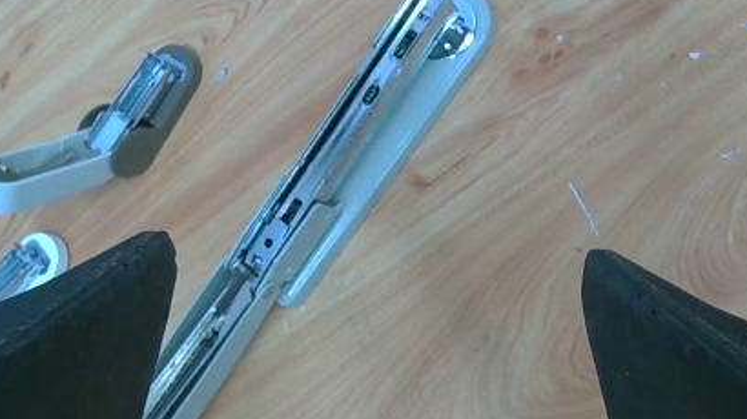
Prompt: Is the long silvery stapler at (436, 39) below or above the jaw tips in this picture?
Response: Above.

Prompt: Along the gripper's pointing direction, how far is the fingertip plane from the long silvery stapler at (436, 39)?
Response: 14.3 cm.

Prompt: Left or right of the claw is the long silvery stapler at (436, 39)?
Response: Right.

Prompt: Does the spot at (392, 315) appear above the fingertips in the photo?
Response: No.

